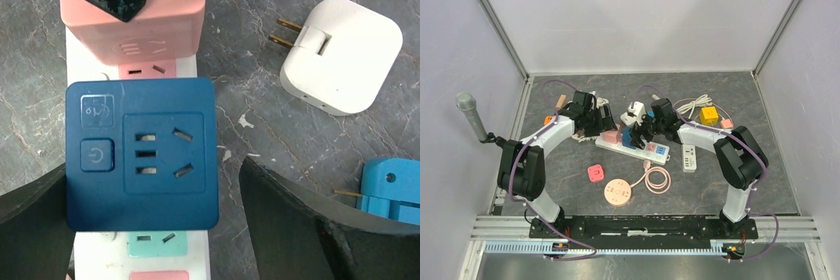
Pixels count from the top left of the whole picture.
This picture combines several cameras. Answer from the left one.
Give me the width of the white adapter at pixel 340,56, please. Use inches. Format: JSON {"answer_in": 2.3}
Let me know the depth of the dark blue cube plug at pixel 141,151. Use inches. Format: JSON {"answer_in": 4.7}
Tell me the distance from the viewpoint to the white adapter at pixel 340,56. Use inches. Format: JSON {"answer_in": 7.3}
